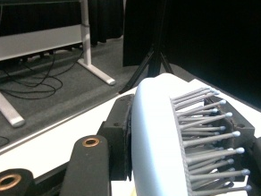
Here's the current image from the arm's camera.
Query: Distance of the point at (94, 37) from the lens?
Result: 2.15 meters.
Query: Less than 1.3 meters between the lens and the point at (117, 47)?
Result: No.
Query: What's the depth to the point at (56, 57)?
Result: 1.94 meters.
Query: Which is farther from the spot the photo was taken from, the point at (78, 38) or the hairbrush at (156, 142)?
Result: The point at (78, 38).
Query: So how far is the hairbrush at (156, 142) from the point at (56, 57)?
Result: 2.03 meters.
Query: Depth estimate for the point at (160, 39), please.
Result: 1.42 meters.
